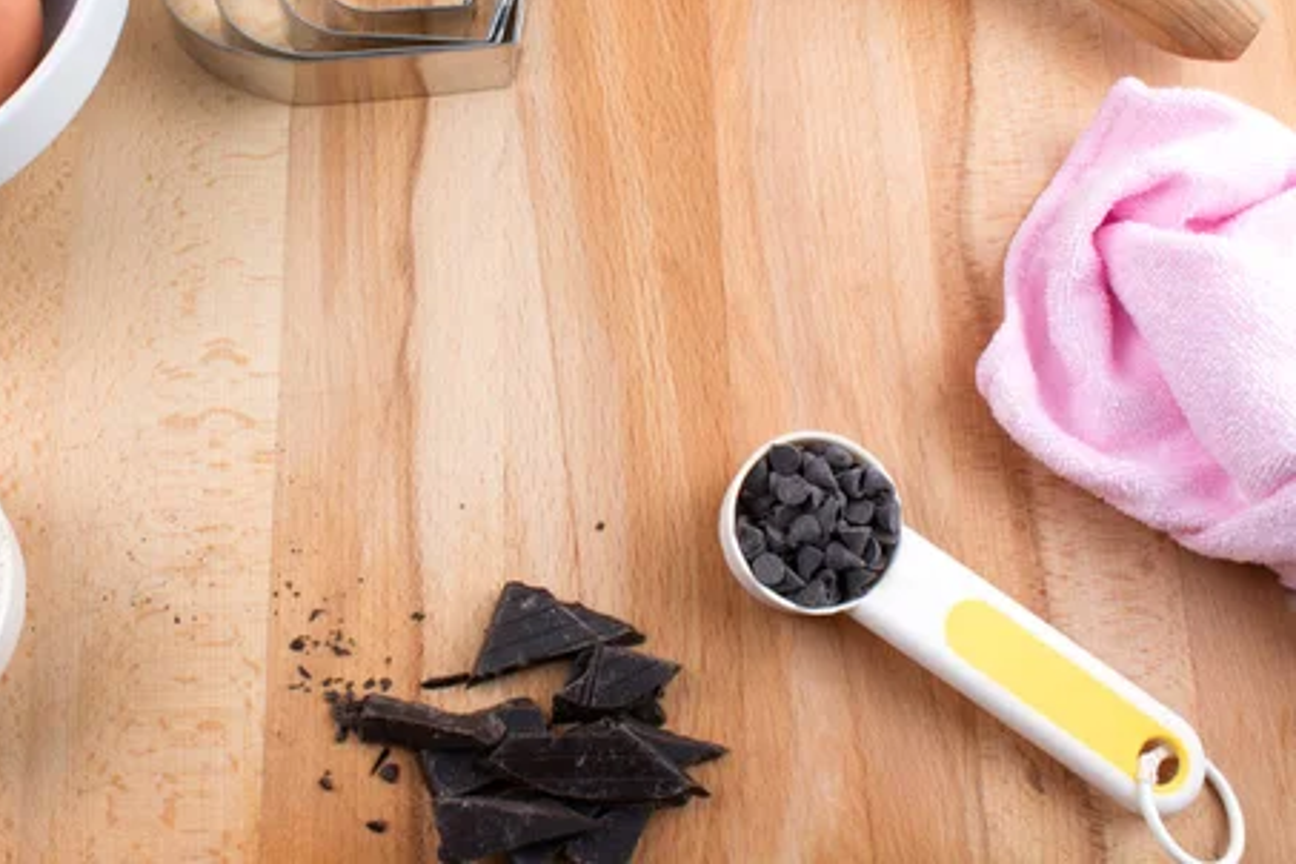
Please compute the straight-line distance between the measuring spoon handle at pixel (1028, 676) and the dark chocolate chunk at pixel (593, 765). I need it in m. 0.093 meters.
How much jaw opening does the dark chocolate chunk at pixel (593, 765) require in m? 0.016 meters.
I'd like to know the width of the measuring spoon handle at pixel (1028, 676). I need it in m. 0.022 meters.
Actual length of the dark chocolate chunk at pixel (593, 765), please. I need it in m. 0.043 meters.
